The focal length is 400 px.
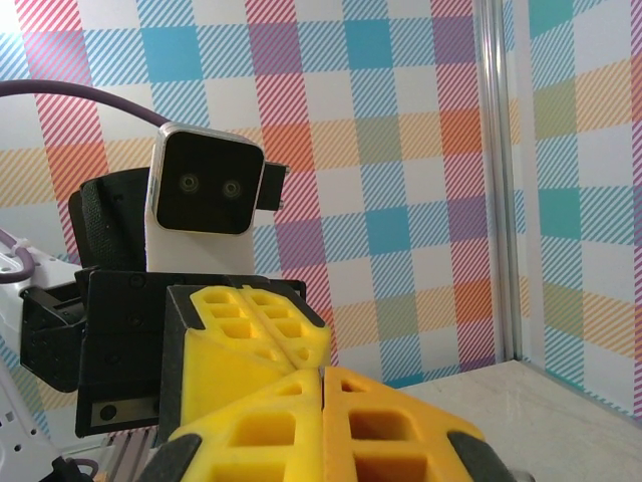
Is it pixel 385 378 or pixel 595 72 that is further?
pixel 385 378

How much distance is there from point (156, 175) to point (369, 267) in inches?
25.09

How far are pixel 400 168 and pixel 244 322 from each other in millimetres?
684

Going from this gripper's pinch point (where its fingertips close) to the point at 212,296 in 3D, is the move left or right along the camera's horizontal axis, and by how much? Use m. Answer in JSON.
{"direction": "left", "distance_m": 0.040}

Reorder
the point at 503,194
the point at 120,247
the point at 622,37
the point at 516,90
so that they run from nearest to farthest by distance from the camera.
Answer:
the point at 120,247
the point at 622,37
the point at 516,90
the point at 503,194

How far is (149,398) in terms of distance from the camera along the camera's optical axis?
0.160 m

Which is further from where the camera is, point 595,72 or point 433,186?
point 433,186

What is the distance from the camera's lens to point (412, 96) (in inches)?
29.64

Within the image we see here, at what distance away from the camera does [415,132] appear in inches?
30.00

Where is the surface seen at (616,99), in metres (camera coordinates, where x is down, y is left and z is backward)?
(-0.205, -0.432, -0.563)

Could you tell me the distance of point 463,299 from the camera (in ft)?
2.709

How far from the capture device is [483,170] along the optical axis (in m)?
0.804

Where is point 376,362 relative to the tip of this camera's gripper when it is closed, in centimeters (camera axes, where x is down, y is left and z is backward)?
(20.6, -12.0, -70.1)

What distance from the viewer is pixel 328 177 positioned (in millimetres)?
733

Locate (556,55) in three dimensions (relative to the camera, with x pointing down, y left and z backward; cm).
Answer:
(-30.9, -39.8, -64.8)

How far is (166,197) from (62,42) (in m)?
0.642

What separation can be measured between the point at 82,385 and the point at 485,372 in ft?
2.520

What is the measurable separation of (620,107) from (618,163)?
78mm

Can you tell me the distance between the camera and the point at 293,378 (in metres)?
0.084

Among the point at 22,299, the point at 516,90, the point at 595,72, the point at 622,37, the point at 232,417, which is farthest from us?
the point at 516,90

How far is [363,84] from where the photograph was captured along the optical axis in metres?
0.729

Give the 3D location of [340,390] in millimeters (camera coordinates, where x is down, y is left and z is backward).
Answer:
(30, -5, -79)

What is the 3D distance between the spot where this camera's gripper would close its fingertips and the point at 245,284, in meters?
0.081

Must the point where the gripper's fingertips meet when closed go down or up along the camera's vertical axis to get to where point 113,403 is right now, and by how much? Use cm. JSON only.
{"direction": "down", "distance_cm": 2.8}

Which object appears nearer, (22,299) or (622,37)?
(22,299)

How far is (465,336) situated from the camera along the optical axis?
837 mm

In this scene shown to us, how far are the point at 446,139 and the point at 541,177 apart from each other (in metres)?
0.186
